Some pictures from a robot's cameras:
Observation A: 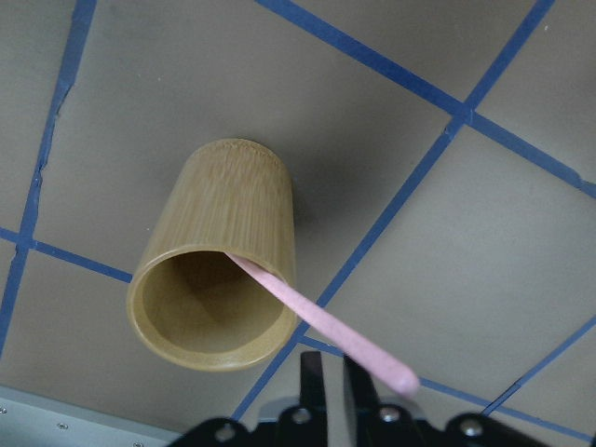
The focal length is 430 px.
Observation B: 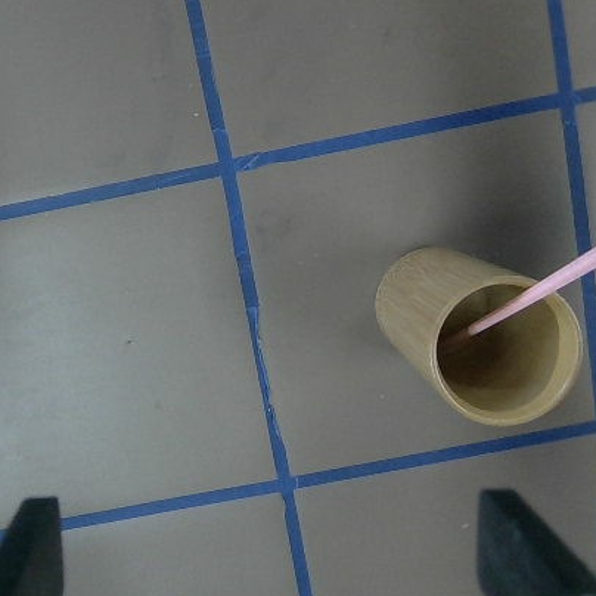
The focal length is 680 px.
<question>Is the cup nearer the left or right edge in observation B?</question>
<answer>right</answer>
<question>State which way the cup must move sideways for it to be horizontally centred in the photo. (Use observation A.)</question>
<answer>right</answer>
